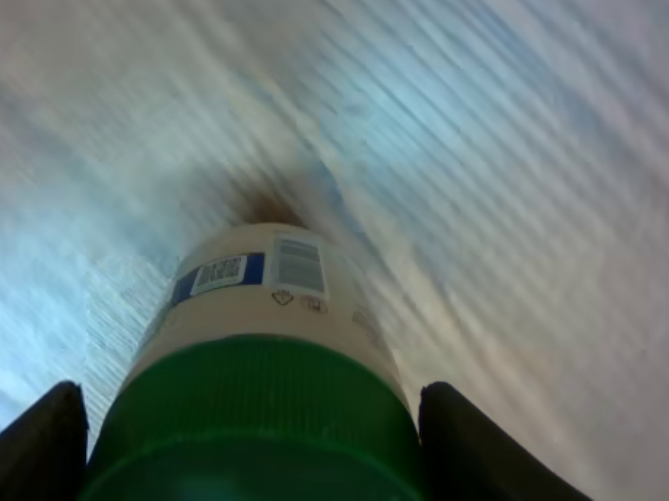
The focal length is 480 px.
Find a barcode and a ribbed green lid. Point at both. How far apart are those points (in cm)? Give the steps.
Barcode: pixel (300, 273), depth: about 10.9 cm
Ribbed green lid: pixel (254, 418), depth: about 6.7 cm
Difference in the image plane: about 1.9 cm
Depth difference = 10.9 - 6.7 = 4.2 cm
Distance = sqrt(difference in the image plane^2 + depth difference^2) = sqrt(1.9^2 + 4.2^2) = 4.6 cm
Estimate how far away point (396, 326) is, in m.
0.196
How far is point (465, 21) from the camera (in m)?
0.163
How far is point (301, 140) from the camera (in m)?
0.175
